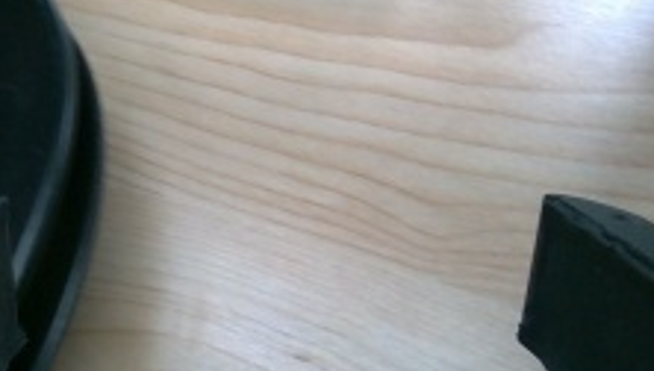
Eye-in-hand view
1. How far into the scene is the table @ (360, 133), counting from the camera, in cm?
Approximately 16.3cm.
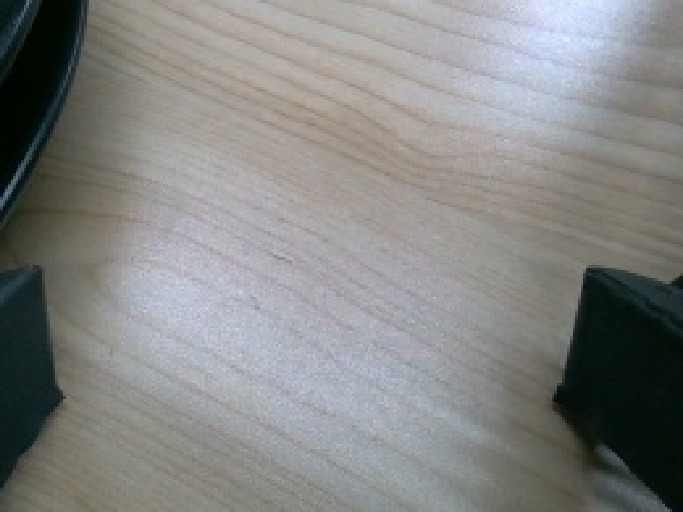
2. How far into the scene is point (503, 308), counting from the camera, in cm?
Approximately 11.0cm.
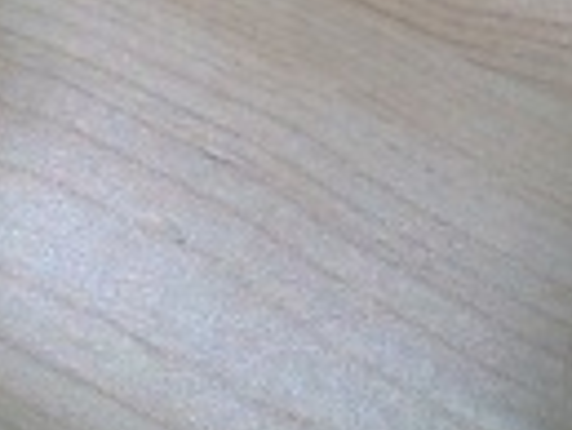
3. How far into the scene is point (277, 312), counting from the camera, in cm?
Approximately 10.3cm.
